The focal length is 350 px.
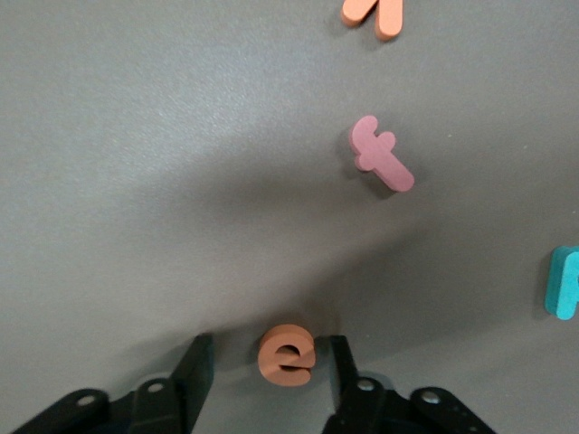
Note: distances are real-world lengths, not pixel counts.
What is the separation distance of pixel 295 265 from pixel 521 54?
0.398 feet

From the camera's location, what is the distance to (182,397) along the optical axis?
0.12 m

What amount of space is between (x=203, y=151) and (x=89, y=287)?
75 millimetres

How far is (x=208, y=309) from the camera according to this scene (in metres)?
0.15

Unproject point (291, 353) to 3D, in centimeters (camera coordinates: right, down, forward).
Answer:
(0.0, 5.7, 15.0)

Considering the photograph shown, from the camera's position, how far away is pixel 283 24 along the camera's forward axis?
0.422 feet

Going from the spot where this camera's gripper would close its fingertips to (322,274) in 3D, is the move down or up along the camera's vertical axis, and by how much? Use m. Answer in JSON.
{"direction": "up", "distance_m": 0.040}

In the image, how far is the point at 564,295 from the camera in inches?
5.86

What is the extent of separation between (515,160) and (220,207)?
122 millimetres

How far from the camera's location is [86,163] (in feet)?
0.44

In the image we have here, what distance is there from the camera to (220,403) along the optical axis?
6.23 inches

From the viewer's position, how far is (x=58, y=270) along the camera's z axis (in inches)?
5.61

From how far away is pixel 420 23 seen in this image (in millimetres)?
130

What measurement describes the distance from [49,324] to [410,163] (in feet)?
0.54

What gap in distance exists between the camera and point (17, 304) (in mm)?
144

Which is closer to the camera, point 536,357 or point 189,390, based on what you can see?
point 189,390

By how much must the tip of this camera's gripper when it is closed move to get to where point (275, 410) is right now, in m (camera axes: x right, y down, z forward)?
(0.003, 0.025, -0.004)

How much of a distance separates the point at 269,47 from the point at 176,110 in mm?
42

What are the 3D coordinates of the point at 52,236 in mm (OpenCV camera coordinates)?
(-97, 6, 140)

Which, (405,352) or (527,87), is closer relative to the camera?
(527,87)

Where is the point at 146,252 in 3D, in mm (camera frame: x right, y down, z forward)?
(-60, 13, 143)

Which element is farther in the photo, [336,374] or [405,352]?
[405,352]

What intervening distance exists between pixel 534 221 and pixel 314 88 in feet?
0.36

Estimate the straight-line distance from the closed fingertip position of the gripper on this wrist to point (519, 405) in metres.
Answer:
0.12

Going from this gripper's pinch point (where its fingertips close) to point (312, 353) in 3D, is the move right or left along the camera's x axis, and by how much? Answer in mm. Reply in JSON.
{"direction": "right", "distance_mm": 19}
